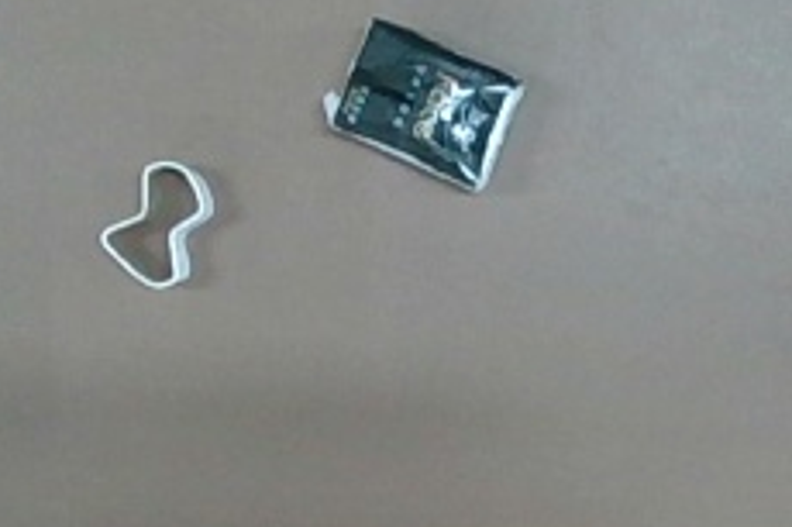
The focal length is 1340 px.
Tell me if the black printed packet would slide into a 10 cm opening without touching the sides. Answer in JSON.
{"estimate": true}
